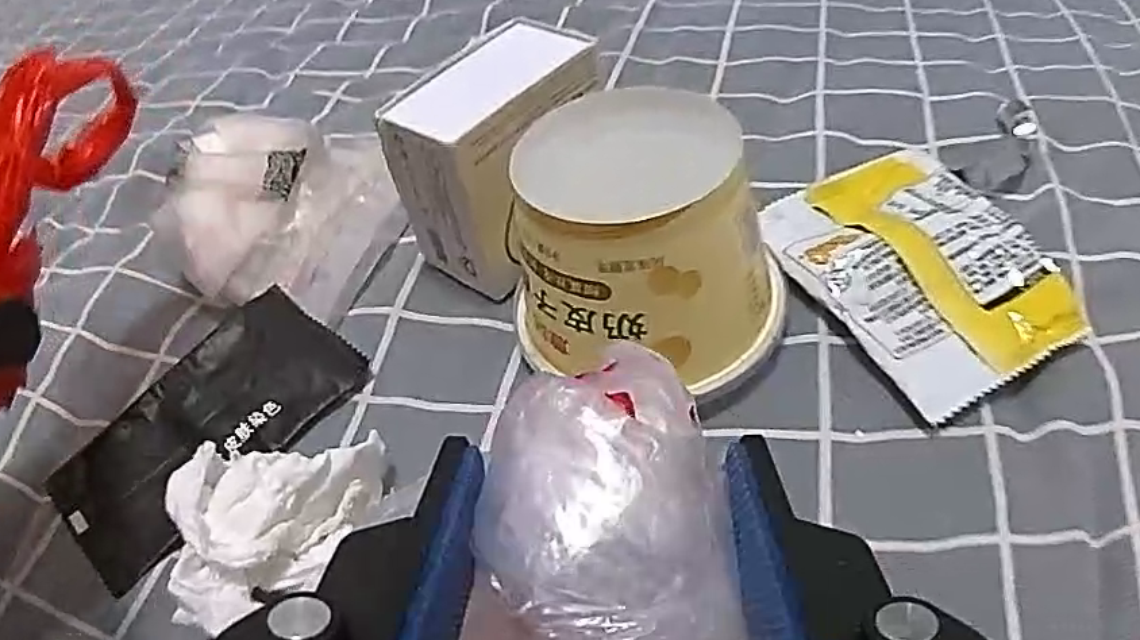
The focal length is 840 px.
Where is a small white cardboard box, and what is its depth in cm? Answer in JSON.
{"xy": [451, 132], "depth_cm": 24.5}
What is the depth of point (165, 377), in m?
0.265
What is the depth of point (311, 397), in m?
0.262
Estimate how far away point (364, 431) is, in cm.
25.1
